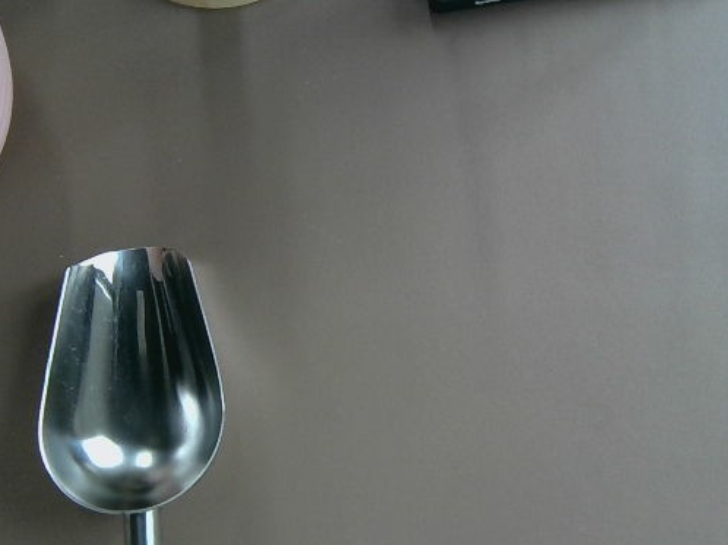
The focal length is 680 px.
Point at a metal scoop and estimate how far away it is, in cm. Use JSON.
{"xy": [130, 424], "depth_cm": 37.1}
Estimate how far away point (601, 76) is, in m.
0.411
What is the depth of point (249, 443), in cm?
39.5
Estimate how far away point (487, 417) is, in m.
0.402
